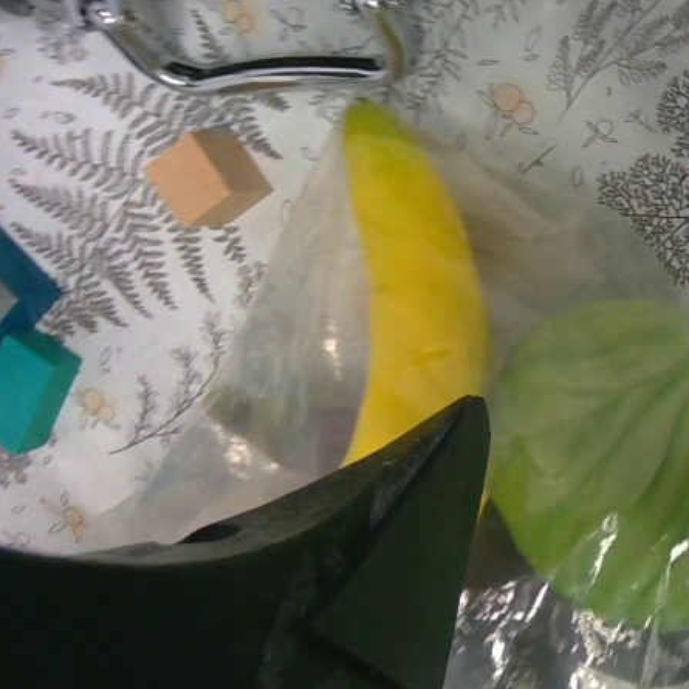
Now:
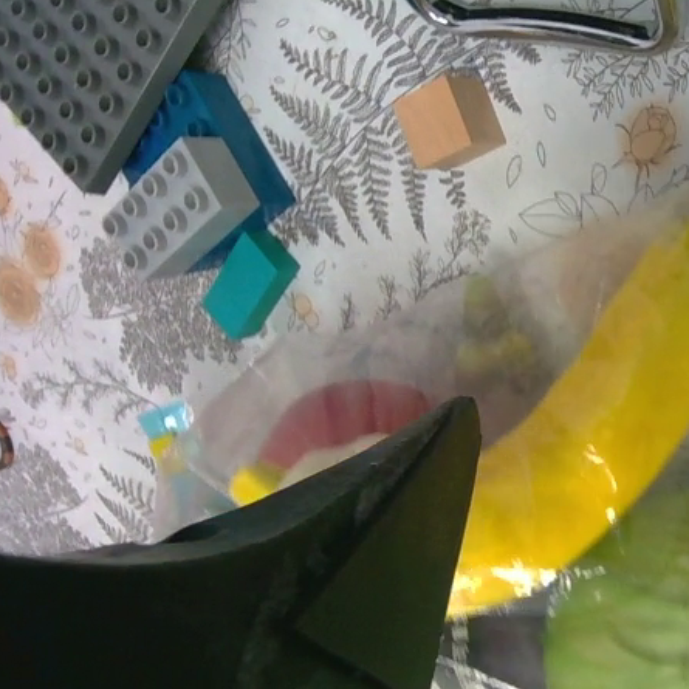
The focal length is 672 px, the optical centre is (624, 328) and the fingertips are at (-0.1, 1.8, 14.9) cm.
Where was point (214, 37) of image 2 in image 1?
out of view
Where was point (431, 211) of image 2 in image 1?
[212, 271]
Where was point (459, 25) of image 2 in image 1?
[198, 85]
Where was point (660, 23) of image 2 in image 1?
[387, 53]
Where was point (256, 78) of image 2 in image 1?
out of view
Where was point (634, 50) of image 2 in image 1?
[370, 81]
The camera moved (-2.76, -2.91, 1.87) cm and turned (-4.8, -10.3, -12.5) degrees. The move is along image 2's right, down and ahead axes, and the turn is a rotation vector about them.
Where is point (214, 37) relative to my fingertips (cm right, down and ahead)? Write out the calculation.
Match in image 1: out of view, so can't triangulate
Depth ≈ 28.7 cm
Right of the camera ≈ -17.8 cm
Down from the camera ≈ -12.6 cm
Offset = (right, down, depth) - fingertips = (-17.8, -12.6, 28.7) - (-0.1, 1.8, 14.9) = (-17.7, -14.4, 13.8) cm
Between the fingers? no
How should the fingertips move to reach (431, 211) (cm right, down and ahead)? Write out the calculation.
Match in image 1: (212, 271)
Lens distortion: small
Corrected for the turn = (212, 271) rotated by (4.8, 10.3, 12.5) degrees = (383, 152)
Shift in y = 152 - 211 = -59 px
Pixels from centre = 152 - 328 = -176 px
Depth = (focal length * move down - pixels from centre * move ahead) / shift = (672 * (-2.91) - (-176) * 1.87) / (-59) = (-1955.52 - (-329.12)) / (-59) = -1626.4 / (-59) = 27.6 cm
Right of the camera = (x - centre x) * depth / focal length = (431 - 624) * 27.6 / 672 = -7.9 cm
Down from the camera = (y - centre y) * depth / focal length = (211 - 328) * 27.6 / 672 = -4.8 cm
Offset = (right, down, depth) - fingertips = (-7.9, -4.8, 27.6) - (-0.1, 1.8, 14.9) = (-7.8, -6.6, 12.7) cm
Between the fingers? no
